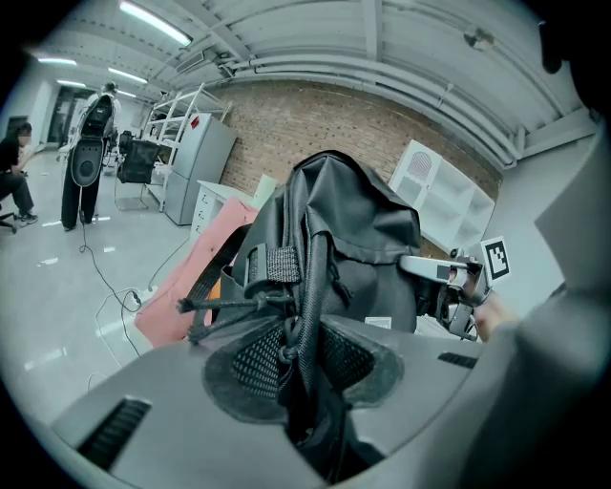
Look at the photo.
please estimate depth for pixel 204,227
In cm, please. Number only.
138.9

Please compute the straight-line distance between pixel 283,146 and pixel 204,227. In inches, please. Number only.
51.9

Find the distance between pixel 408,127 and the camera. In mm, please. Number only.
1070

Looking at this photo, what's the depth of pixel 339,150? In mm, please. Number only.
1357

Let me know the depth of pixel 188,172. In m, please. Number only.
1.352

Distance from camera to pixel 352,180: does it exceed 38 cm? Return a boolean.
False

